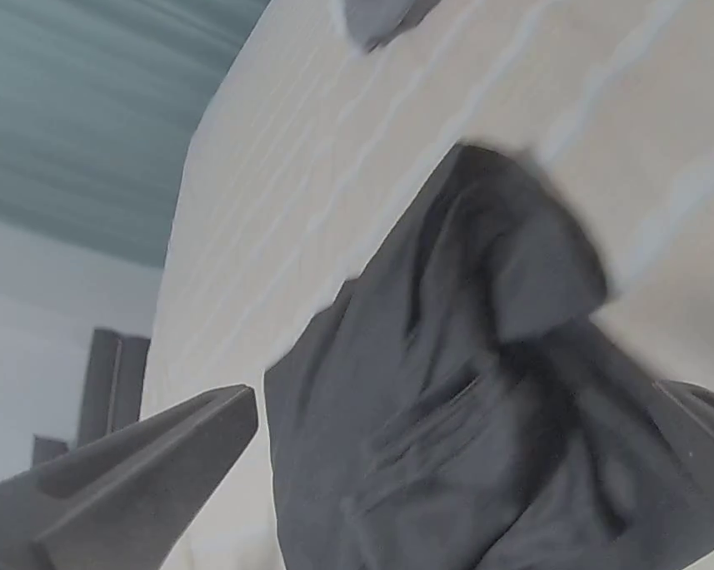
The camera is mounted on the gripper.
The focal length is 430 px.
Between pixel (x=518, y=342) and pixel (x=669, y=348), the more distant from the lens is pixel (x=518, y=342).
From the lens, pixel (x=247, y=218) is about 61.6 centimeters away.
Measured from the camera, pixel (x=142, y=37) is 143.2 centimeters away.
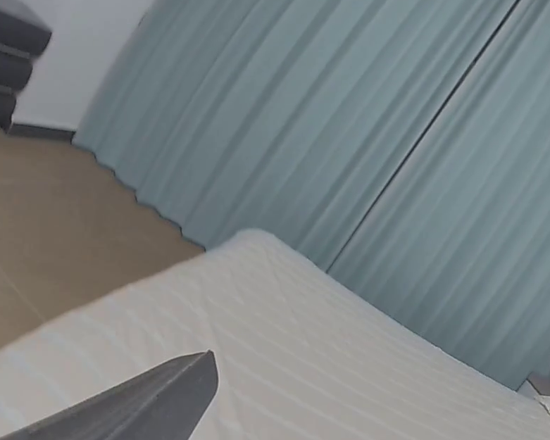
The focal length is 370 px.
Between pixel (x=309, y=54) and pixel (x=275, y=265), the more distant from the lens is pixel (x=309, y=54).
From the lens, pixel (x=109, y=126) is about 208.7 centimeters away.
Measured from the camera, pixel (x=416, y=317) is 174.1 centimeters away.
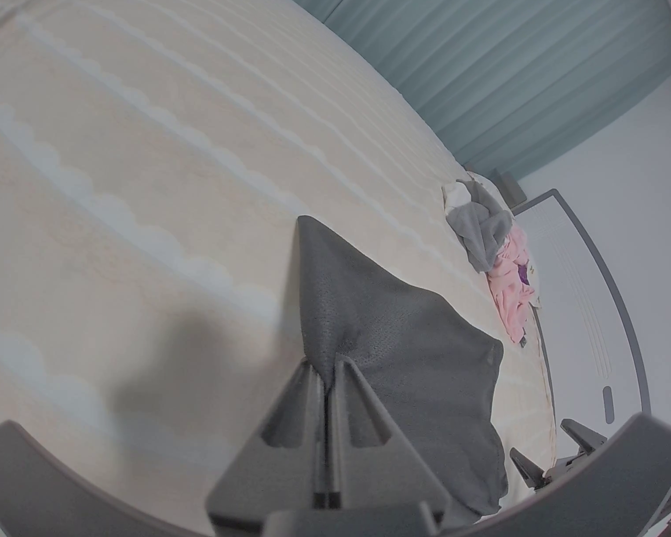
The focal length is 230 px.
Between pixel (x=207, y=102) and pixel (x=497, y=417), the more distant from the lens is pixel (x=497, y=417).
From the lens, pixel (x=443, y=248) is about 33.5 centimeters away.
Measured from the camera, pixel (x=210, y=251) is 10.9 centimeters away.
